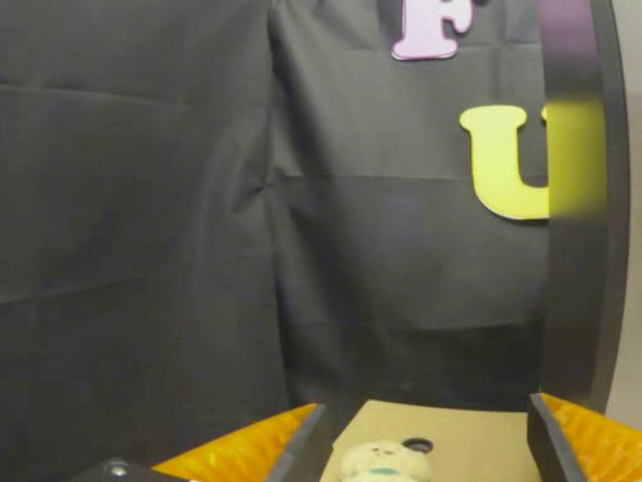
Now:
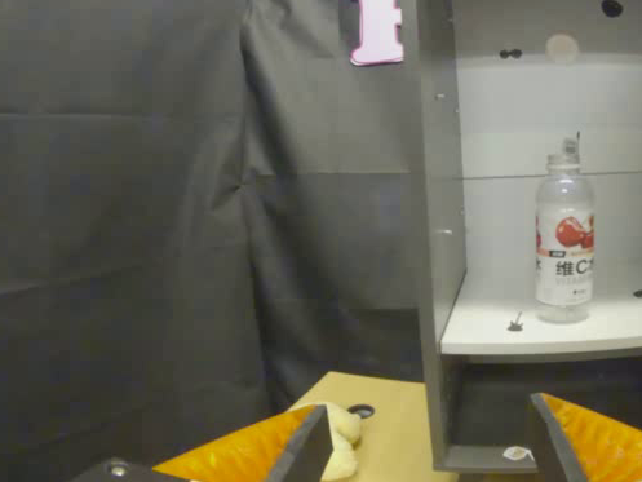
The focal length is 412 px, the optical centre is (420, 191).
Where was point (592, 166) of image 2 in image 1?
hidden
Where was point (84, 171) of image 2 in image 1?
[112, 158]
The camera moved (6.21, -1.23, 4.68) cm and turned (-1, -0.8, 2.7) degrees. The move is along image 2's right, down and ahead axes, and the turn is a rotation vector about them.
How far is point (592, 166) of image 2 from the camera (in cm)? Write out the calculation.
In image 1: hidden, so can't triangulate
Depth by eye ≈ 61.7 cm
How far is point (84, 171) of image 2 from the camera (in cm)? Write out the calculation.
In image 1: (112, 158)
Lens distortion: too large to triangulate
Depth by eye ≈ 67.8 cm
